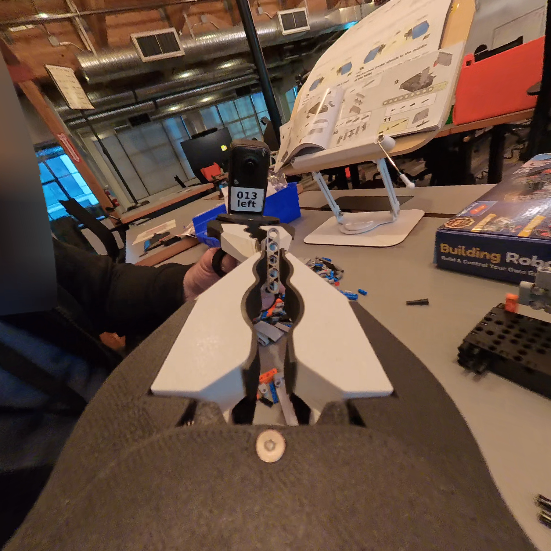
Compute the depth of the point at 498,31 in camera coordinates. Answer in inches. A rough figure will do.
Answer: 169 in
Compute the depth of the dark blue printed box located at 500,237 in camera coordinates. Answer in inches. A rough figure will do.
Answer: 11 in
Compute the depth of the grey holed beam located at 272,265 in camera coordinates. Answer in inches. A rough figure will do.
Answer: 6 in
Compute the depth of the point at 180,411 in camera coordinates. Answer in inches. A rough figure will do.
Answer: 2 in
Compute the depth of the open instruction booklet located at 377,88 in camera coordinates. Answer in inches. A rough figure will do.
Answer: 16 in
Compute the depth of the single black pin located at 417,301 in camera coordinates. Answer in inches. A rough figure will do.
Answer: 12 in
